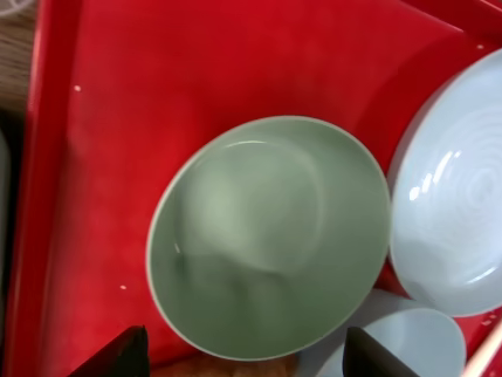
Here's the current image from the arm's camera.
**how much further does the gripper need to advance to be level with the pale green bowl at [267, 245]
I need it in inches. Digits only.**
4.7

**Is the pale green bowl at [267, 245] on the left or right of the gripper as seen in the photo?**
right

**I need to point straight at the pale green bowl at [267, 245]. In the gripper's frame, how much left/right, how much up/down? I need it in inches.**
0.5 to the right, 1.7 down

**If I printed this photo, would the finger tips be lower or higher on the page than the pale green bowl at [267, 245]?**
lower

